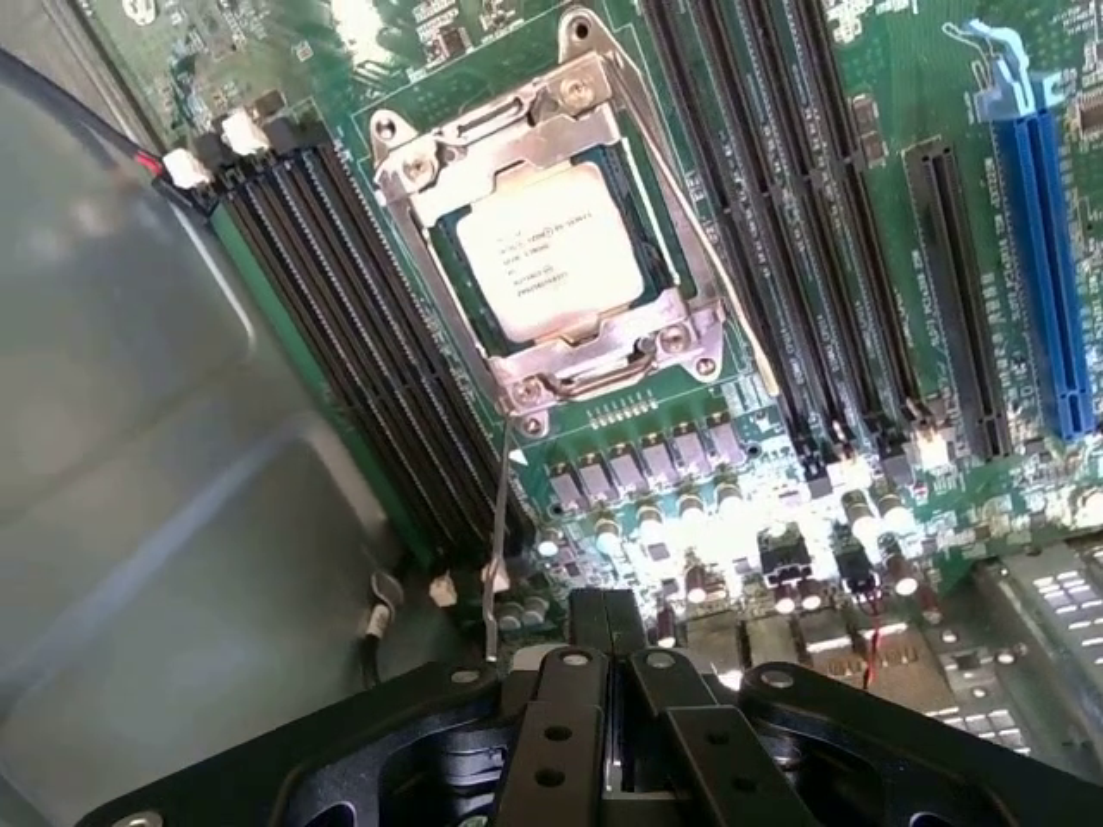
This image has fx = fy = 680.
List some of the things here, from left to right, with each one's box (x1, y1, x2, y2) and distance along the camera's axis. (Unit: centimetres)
black cable: [0, 47, 162, 176]; 16.7 cm
green motherboard: [79, 0, 1103, 613]; 17.1 cm
black cable: [358, 634, 381, 689]; 21.3 cm

